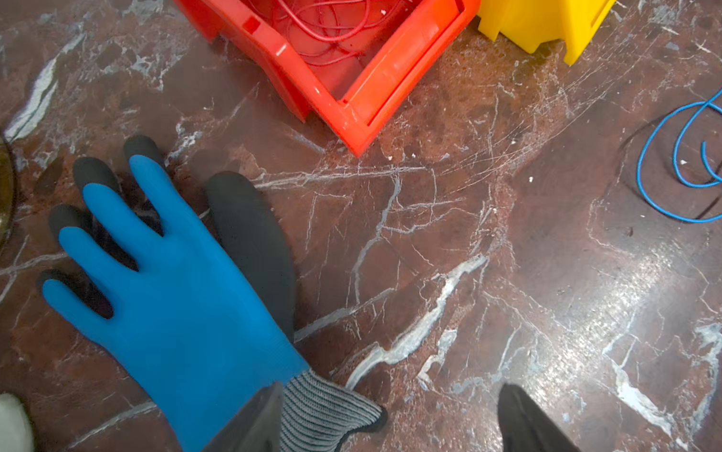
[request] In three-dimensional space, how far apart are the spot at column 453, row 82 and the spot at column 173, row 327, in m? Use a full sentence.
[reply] Measured point to point, the spot at column 453, row 82 and the spot at column 173, row 327 are 0.220 meters apart.
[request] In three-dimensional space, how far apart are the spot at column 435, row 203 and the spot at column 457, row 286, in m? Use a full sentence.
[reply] Measured point to point, the spot at column 435, row 203 and the spot at column 457, row 286 are 0.051 meters apart.
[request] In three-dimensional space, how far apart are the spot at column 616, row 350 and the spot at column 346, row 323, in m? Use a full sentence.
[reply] Measured point to point, the spot at column 616, row 350 and the spot at column 346, row 323 are 0.160 meters apart.
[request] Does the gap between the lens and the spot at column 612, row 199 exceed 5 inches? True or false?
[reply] True
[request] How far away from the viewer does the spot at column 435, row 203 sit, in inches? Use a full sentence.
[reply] In camera coordinates, the spot at column 435, row 203 has a depth of 8.0 inches.
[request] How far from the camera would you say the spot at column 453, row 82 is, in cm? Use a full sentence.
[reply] Looking through the camera, the spot at column 453, row 82 is about 21.4 centimeters away.
